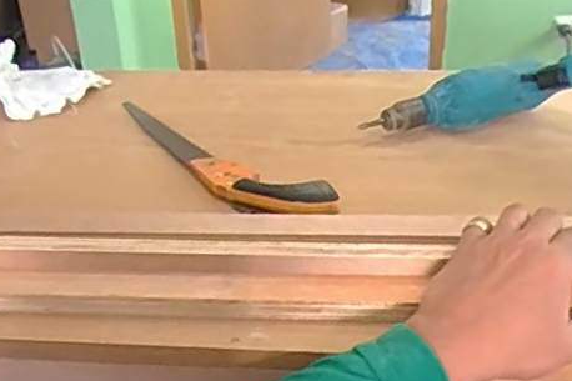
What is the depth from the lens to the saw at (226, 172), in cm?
76.9
